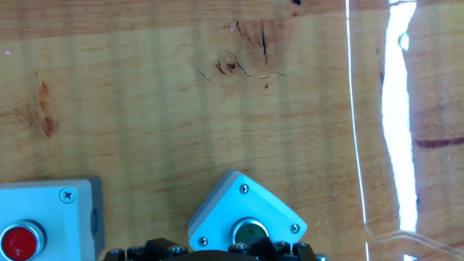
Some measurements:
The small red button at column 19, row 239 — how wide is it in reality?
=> 23 millimetres
